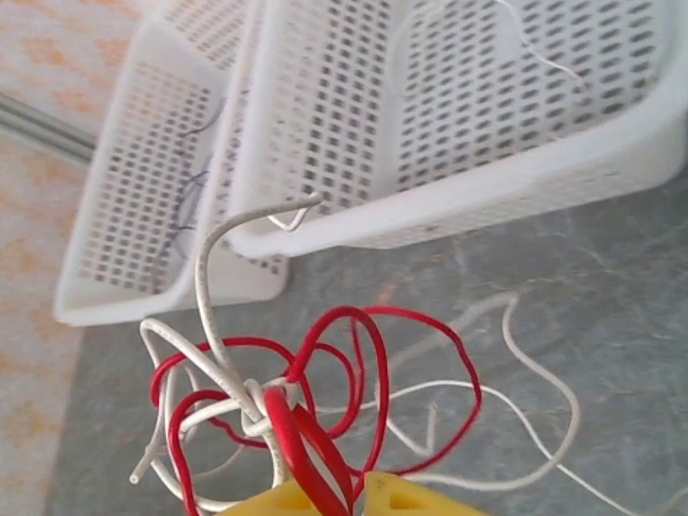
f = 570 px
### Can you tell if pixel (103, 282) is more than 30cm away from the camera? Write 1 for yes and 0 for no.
1

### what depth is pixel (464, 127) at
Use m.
Approximately 0.368m.

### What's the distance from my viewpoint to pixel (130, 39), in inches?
Somewhere near 26.3in.

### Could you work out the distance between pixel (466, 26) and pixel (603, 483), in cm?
Straight line: 30.6cm.

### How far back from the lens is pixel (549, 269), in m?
Maybe 0.299m.

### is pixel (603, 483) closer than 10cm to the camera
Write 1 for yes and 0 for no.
0

